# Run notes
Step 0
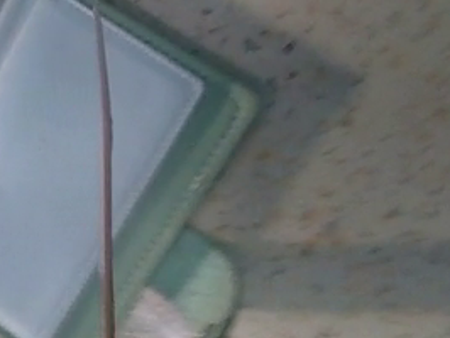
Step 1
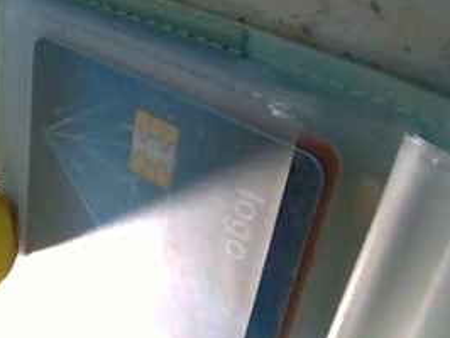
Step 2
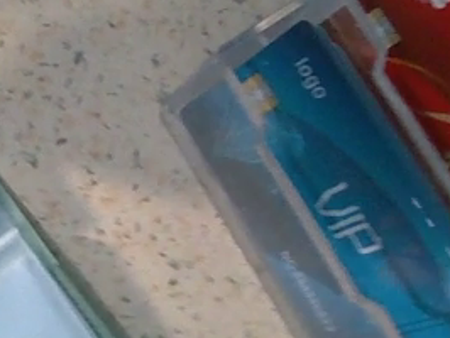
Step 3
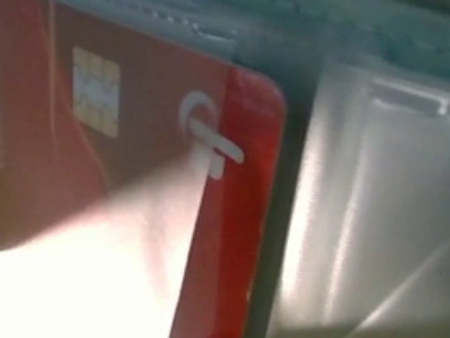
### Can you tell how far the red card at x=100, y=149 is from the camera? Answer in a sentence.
The camera sees the red card at x=100, y=149 at a depth of 9.2 cm.

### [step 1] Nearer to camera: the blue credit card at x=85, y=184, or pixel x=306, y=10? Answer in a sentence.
Comparing the blue credit card at x=85, y=184 and pixel x=306, y=10, the smaller distance from the camera belongs to pixel x=306, y=10.

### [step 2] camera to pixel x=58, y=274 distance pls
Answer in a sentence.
Looking through the camera, pixel x=58, y=274 is about 21.2 cm away.

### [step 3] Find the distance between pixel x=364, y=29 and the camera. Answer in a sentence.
Measured from the camera, pixel x=364, y=29 is 6.7 cm away.

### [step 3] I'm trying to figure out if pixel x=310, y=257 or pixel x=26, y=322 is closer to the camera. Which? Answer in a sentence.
From the camera's viewpoint, the closer of pixel x=310, y=257 and pixel x=26, y=322 is pixel x=310, y=257.

